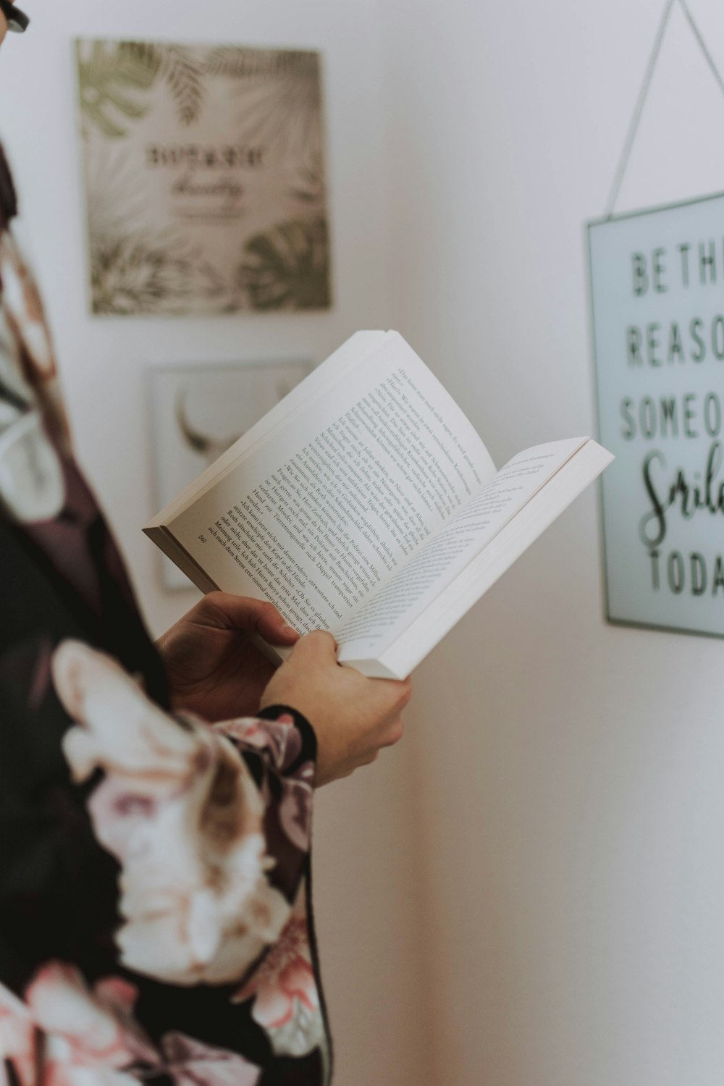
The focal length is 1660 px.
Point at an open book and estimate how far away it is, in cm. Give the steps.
Position in the image: (369, 507)
Endpoints: (151, 536), (600, 471)
Size in pixels = √((600 − 151)² + (536 − 471)²) = 454 px
Real size ≈ 22.6 cm
Distance = focal length × real size ÷ size in pixels = 1660 × 22.6 ÷ 454 = 82.6 cm
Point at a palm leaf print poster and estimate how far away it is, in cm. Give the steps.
Position in the image: (204, 178)
Endpoints: (161, 43), (243, 308)
Size in pixels = √((243 − 161)² + (308 − 43)²) = 277 px
Real size ≈ 22.5 cm
Distance = focal length × real size ÷ size in pixels = 1660 × 22.5 ÷ 277 = 134.8 cm
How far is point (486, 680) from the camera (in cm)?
128.7
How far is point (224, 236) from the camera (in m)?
1.363
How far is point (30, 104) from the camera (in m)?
1.279
